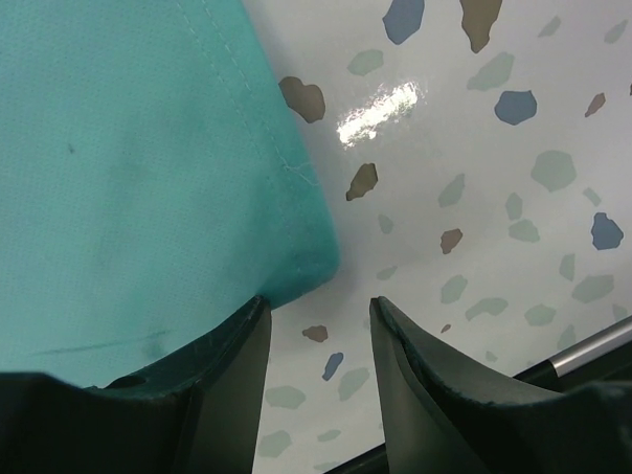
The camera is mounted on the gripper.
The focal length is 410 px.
How far do I need to slide sideways to line up with the teal cloth at <151, 194> (centimetres)? No need to be exact. Digits only. Count right as positive.
-6
